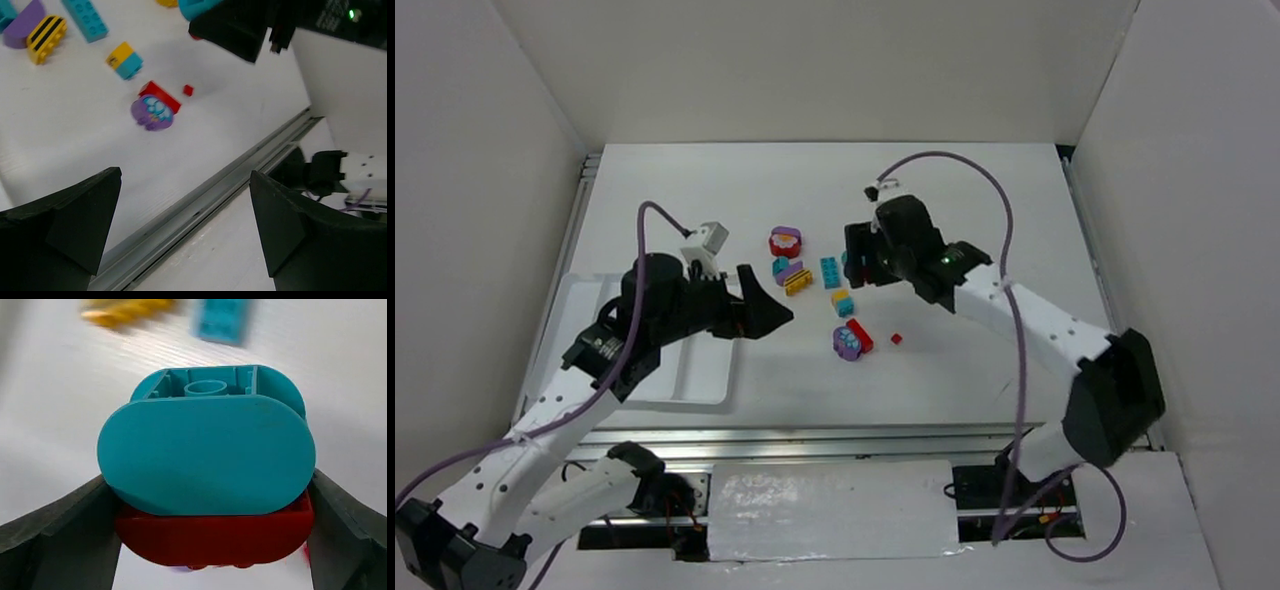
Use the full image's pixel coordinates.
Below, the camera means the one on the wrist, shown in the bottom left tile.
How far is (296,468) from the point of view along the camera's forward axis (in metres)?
0.112

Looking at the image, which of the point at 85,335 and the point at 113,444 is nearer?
the point at 113,444

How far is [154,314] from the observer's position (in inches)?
12.19

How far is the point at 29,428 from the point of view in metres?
0.350

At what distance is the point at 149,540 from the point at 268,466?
0.046m

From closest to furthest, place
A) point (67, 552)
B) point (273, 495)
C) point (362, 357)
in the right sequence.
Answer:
1. point (67, 552)
2. point (273, 495)
3. point (362, 357)

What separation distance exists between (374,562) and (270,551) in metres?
0.059

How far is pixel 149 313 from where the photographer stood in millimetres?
304

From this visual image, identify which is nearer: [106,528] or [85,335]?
[106,528]

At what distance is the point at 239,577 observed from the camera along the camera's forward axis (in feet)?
1.016

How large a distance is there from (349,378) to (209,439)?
199 mm

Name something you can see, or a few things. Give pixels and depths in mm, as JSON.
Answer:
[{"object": "rounded teal brick", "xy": [206, 450], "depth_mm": 114}, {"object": "red brick", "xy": [213, 541], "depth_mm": 129}]

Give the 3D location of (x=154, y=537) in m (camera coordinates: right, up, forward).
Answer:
(-0.012, -0.029, 0.131)

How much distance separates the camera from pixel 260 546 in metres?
0.128

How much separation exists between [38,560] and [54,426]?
276 mm

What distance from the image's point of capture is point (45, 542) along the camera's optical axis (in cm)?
8.6

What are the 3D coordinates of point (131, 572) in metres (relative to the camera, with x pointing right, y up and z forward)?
(-0.049, -0.103, 0.335)

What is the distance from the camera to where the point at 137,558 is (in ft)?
1.090
